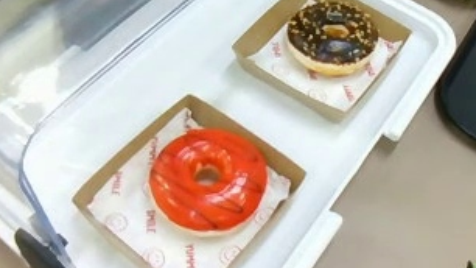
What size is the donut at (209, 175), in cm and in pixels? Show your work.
Real size ≈ 8.8 cm
Edge pixels: (159, 156), (257, 205)
Size in the image = √((257 - 159)² + (205 - 156)²) = 110 px
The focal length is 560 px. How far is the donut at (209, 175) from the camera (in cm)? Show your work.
Distance from the camera = focal length × real size / size in the image = 560 × 8.8 / 110 = 44.8 cm
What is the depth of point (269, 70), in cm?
54.4
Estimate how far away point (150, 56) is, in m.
0.543
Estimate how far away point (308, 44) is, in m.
0.548
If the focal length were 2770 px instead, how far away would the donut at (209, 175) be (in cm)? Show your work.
Distance from the camera = focal length × real size / size in the image = 2770 × 8.8 / 110 = 221.6 cm
